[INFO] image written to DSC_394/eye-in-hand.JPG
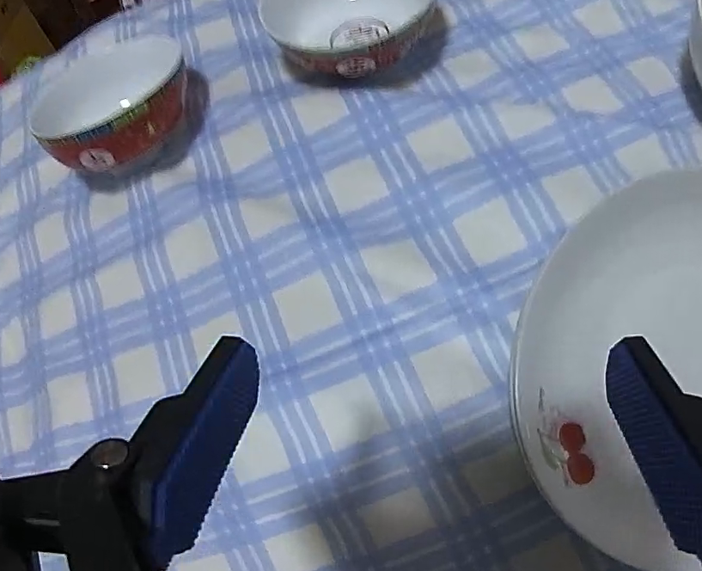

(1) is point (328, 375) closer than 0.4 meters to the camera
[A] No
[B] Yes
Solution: B
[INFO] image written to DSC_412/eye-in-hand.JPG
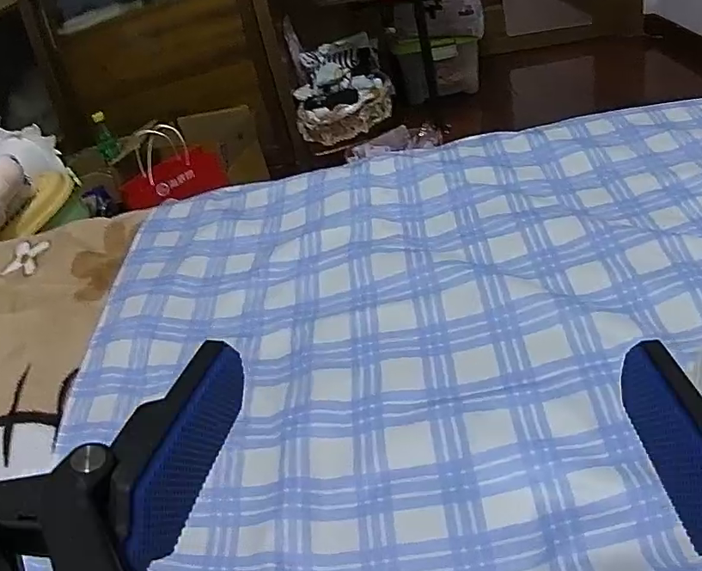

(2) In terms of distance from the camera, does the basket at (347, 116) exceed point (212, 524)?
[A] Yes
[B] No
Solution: A
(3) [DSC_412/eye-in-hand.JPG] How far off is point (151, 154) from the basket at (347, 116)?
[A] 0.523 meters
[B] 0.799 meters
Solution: A
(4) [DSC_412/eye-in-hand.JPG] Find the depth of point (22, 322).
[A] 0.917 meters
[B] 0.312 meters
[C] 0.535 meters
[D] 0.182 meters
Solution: C
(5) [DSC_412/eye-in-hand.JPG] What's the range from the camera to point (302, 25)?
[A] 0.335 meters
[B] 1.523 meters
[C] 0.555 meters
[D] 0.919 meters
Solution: B
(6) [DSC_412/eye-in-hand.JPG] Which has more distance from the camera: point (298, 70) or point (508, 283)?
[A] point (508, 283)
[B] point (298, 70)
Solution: B
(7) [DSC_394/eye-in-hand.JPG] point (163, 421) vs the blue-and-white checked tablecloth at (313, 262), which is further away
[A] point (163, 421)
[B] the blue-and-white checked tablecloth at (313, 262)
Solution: B
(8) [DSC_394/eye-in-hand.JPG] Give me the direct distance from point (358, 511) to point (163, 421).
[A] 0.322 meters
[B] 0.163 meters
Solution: B
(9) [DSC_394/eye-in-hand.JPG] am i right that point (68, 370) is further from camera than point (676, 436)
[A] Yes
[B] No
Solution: A
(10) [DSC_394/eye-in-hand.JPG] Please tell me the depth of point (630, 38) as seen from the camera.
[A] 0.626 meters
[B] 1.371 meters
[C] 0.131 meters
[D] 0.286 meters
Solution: D
